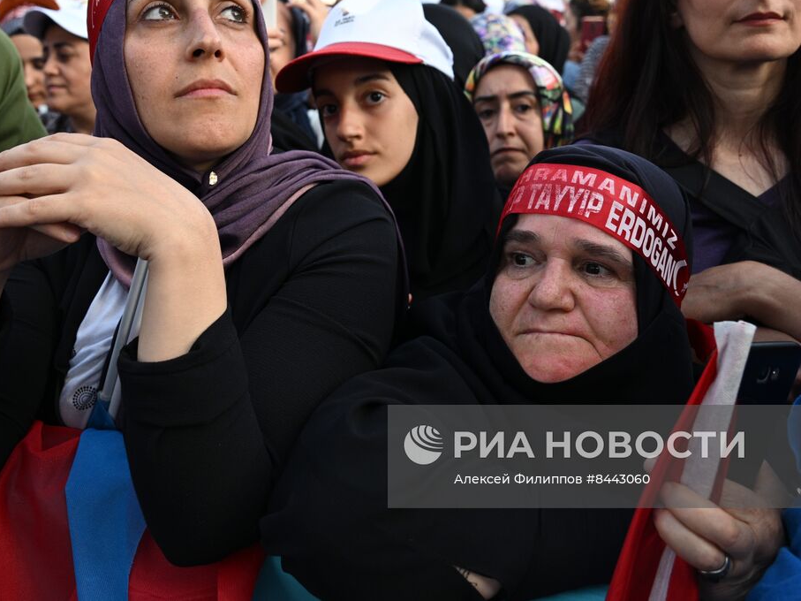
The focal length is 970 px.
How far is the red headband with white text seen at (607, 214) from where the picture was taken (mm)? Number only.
823
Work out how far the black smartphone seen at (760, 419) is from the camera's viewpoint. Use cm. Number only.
74.5
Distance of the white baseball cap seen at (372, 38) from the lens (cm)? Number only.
141.9
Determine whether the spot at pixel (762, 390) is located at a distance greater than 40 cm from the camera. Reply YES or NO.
YES
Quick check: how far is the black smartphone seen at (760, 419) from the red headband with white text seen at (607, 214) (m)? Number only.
0.201
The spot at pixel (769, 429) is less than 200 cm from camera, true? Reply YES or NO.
YES
